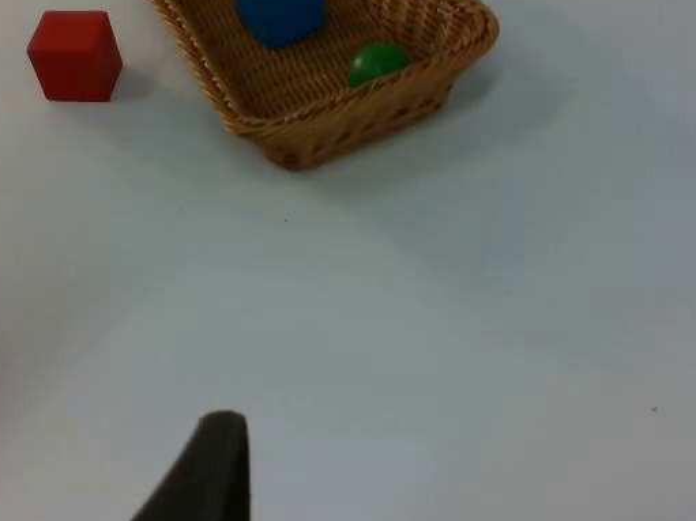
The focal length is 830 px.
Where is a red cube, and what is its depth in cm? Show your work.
Pixel: (74, 55)
Endpoints: (29, 56), (120, 56)
Span in the image = 120 - 29 = 91 px
Real span ≈ 6.9 cm
Distance from the camera = focal length · real span / span in the image = 830 · 6.9 / 91 = 62.9 cm
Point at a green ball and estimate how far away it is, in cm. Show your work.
Pixel: (380, 59)
Endpoints: (351, 70), (404, 49)
Span in the image = √((404 - 351)² + (70 - 49)²) = 57 px
Real span ≈ 4.0 cm
Distance from the camera = focal length · real span / span in the image = 830 · 4.0 / 57 = 58.2 cm
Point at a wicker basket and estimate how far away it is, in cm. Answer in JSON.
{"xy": [428, 10], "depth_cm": 58.2}
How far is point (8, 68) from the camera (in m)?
0.665
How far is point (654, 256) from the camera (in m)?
0.484
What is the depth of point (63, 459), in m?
0.434
